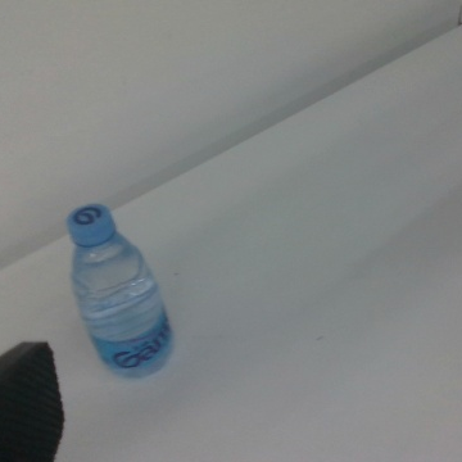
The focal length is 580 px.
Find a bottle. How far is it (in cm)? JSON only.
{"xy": [117, 295], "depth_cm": 43.3}
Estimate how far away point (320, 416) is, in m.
0.46
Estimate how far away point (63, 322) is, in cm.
55.0
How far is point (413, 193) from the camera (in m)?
0.64
